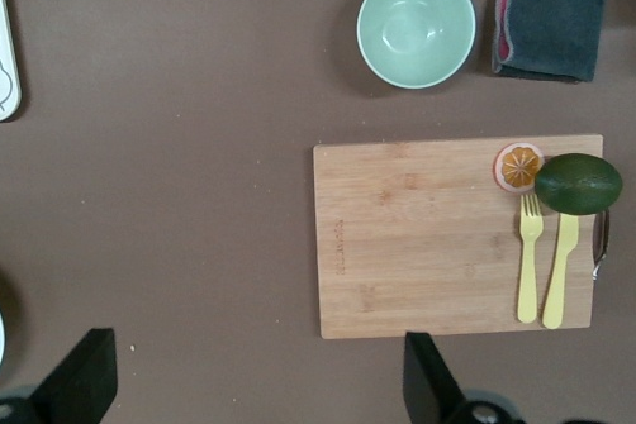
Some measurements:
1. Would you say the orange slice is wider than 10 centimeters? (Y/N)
N
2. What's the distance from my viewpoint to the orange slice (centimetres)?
about 55.1 centimeters
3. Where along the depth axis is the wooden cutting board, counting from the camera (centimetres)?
about 57.5 centimeters
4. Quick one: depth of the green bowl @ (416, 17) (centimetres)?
about 52.6 centimeters
